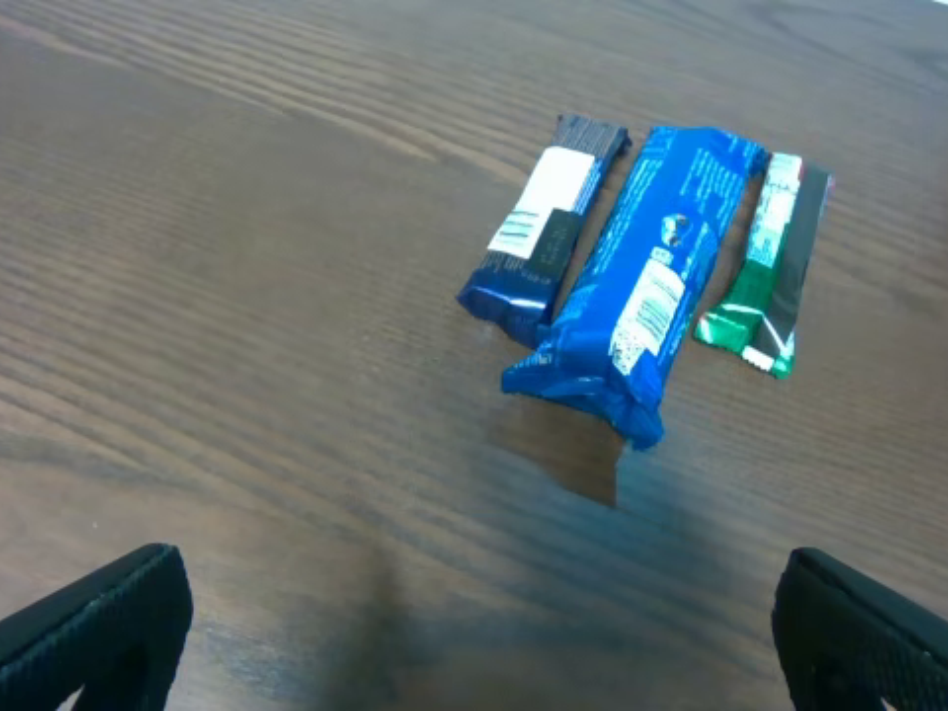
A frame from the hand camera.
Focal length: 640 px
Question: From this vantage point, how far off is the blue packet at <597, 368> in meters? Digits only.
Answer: 0.207

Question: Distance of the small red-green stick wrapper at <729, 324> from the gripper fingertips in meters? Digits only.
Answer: 0.192

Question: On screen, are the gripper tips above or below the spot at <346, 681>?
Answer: above

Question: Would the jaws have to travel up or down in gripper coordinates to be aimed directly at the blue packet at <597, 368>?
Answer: down

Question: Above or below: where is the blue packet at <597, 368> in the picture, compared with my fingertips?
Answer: above

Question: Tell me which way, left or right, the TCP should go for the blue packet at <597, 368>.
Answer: right

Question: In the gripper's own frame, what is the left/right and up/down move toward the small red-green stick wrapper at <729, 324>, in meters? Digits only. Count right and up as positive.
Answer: (0.100, -0.028)

